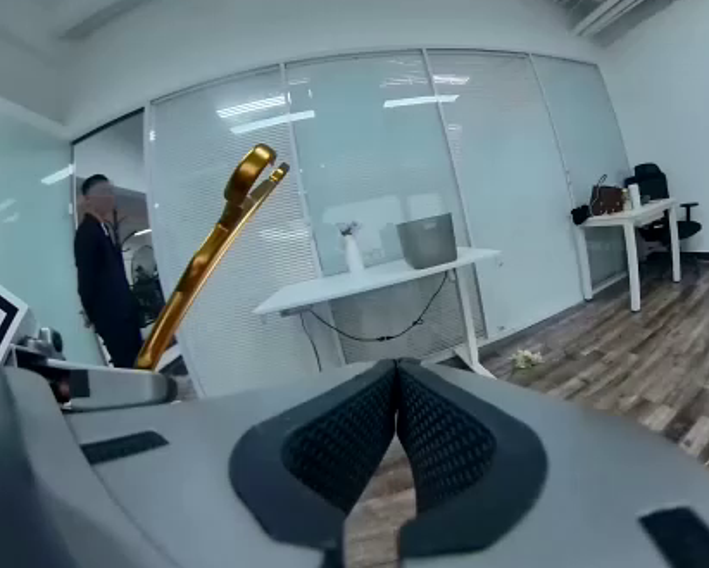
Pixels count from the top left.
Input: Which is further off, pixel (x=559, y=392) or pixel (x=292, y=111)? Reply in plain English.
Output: Pixel (x=292, y=111) is the more distant one.
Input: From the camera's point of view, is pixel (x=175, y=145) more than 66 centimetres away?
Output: yep
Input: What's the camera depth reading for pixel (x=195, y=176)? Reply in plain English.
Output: It's 161 centimetres away.
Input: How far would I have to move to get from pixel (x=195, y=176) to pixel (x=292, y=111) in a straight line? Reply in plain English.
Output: My estimate is 82 centimetres.
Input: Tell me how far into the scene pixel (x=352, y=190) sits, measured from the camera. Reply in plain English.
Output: Approximately 167 centimetres.
